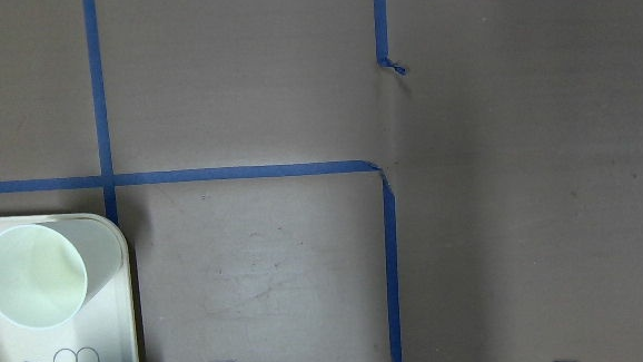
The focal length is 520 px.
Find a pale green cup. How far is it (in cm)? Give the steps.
Pixel: (39, 274)
Endpoints: (60, 221), (60, 324)
Span in the image = 324 - 221 = 103 px
Physical span ≈ 7.8 cm
Distance = focal length · physical span / span in the image = 520 · 7.8 / 103 = 39.4 cm
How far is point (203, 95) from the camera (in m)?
0.437
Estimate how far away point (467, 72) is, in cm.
43.6
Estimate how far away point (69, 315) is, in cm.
38.4
